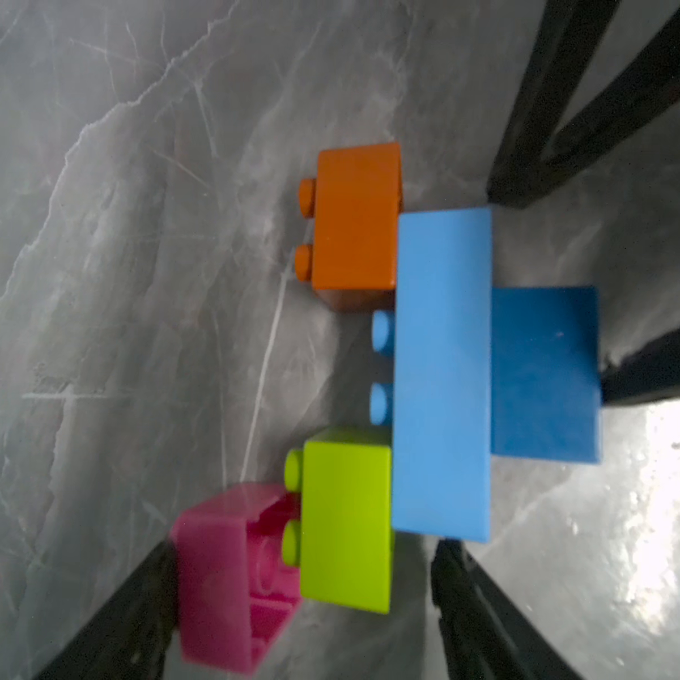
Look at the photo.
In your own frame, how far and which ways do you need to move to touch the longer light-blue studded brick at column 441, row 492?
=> Right by 2.4 centimeters, up by 3.1 centimeters, back by 0.9 centimeters.
